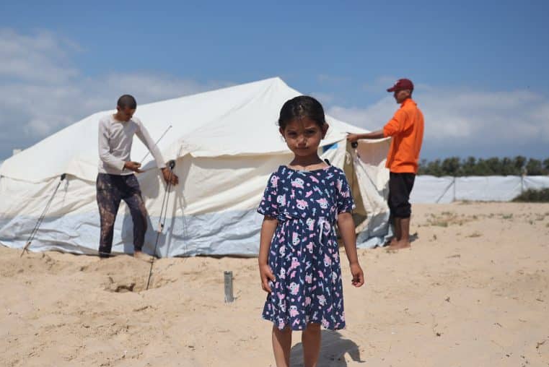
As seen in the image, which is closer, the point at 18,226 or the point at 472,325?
the point at 472,325

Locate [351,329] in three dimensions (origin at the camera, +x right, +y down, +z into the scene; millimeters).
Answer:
(464, 886, 2972)

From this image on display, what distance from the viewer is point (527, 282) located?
3580mm

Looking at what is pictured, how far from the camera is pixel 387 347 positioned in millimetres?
2696

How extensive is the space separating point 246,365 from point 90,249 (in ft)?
11.8

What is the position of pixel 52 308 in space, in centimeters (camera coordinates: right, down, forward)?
(-162, 91, 343)

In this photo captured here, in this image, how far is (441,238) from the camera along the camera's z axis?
19.0ft

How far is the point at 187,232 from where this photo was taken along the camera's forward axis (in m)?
5.19

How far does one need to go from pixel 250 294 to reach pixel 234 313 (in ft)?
1.57

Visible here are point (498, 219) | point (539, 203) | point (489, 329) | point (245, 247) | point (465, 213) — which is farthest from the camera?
point (539, 203)

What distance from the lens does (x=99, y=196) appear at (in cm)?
499

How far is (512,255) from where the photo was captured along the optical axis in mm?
4491

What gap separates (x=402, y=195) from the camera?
17.1 feet

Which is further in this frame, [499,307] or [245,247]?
[245,247]

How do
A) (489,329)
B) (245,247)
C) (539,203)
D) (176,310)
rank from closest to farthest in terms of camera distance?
(489,329), (176,310), (245,247), (539,203)

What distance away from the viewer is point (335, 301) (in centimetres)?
212

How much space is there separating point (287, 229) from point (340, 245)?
3640 millimetres

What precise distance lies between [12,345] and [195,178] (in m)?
2.70

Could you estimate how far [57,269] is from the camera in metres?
4.71

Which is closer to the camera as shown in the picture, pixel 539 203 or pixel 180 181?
pixel 180 181

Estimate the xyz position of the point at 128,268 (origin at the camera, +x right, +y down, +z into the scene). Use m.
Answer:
(-1.39, 0.81, 4.51)

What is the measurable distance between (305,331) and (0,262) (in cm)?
396

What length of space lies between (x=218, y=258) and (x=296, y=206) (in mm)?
3224
